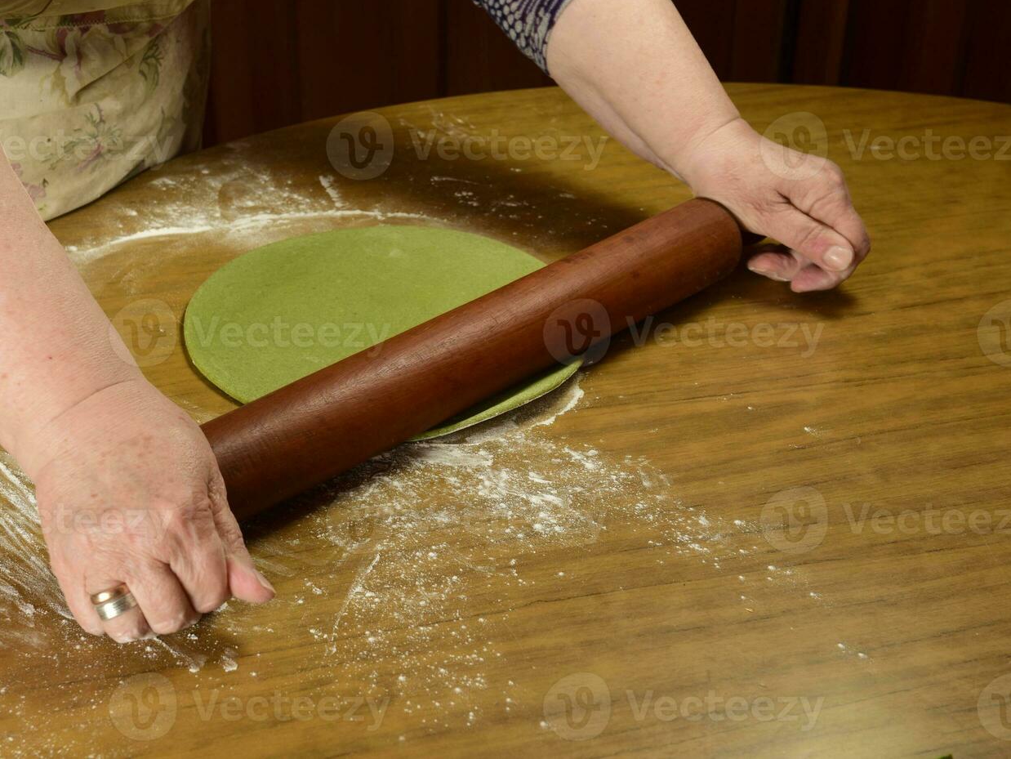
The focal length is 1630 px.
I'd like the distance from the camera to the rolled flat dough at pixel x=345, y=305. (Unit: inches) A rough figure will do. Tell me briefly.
About 42 inches.
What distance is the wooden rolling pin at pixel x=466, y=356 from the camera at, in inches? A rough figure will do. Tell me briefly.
Its depth is about 38 inches.
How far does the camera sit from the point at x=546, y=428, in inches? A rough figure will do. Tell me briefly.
Somewhere near 39 inches.
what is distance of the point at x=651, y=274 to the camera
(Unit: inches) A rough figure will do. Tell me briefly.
Roughly 42 inches.
